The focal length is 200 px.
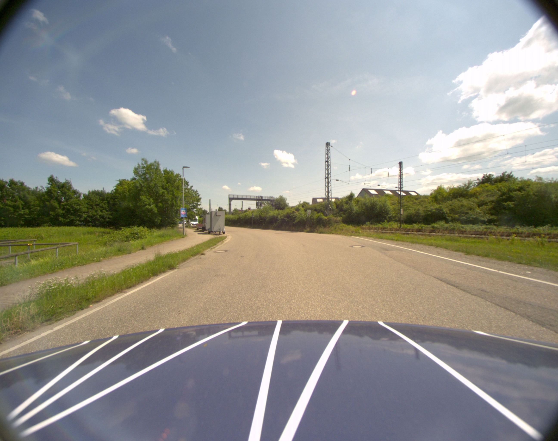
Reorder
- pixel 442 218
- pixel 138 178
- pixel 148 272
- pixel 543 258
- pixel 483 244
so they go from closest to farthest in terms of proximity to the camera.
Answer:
1. pixel 148 272
2. pixel 543 258
3. pixel 483 244
4. pixel 138 178
5. pixel 442 218

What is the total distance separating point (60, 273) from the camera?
6.97 metres

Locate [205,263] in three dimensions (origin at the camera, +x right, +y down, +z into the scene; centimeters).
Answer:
(-313, 171, 820)

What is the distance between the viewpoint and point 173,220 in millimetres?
29249

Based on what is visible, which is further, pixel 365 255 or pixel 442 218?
pixel 442 218

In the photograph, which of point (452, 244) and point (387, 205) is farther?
point (387, 205)

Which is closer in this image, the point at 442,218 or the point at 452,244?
the point at 452,244

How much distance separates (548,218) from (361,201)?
24.1 m

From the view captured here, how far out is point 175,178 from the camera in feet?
91.9

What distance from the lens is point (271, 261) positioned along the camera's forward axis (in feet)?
26.5

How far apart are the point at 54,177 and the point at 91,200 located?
23.9ft

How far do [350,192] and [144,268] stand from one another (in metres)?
49.2

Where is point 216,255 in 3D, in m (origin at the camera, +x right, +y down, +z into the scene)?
(-3.18, 1.66, 9.81)

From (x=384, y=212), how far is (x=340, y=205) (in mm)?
15705

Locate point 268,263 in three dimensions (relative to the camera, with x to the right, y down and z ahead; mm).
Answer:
(-462, 1587, 7626)

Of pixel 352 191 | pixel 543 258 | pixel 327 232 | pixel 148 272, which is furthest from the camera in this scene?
pixel 352 191

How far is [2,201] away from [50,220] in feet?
34.6

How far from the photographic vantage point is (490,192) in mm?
29434

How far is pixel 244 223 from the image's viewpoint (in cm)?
4189

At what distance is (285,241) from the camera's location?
47.1ft

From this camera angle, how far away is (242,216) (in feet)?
146

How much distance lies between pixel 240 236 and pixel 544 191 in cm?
3391

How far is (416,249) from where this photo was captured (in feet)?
32.4
